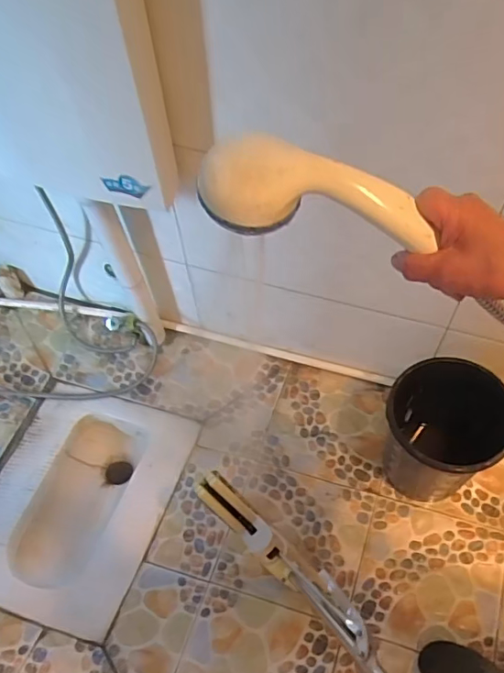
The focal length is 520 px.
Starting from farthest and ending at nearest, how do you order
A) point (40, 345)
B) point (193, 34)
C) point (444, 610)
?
point (40, 345) → point (444, 610) → point (193, 34)

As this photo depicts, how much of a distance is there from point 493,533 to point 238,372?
74.0cm

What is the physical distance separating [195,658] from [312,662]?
0.23 metres

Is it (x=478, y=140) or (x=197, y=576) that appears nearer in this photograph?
(x=478, y=140)

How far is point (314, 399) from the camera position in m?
1.32

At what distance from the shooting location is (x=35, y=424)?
1.35m

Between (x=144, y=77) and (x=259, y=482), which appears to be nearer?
(x=144, y=77)

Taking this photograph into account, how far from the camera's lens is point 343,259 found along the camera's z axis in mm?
1068

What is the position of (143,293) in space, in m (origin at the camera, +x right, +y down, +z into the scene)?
(-0.256, -0.078, 1.317)

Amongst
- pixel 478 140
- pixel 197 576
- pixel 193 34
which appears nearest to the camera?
pixel 478 140

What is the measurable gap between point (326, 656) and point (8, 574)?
715mm

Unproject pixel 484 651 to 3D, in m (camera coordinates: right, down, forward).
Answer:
(0.466, 0.636, 0.912)

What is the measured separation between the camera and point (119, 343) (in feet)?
4.83

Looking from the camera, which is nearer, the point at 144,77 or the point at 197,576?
the point at 144,77

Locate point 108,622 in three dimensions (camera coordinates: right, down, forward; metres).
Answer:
(-0.302, 0.615, 1.031)

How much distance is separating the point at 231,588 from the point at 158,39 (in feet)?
3.25

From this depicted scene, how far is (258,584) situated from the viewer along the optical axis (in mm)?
1039

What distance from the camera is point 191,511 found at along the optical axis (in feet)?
3.83

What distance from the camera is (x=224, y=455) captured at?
1.25m

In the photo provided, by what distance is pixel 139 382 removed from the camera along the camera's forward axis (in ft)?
4.59

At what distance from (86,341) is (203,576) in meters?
0.74

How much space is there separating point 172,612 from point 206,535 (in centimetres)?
17.7

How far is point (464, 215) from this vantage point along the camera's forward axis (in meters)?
0.37
